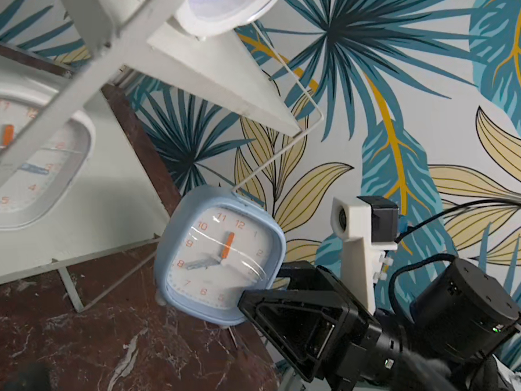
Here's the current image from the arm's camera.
What gripper opening do I need for the light blue clock? Tell me briefly.
Just about 3.7 in.
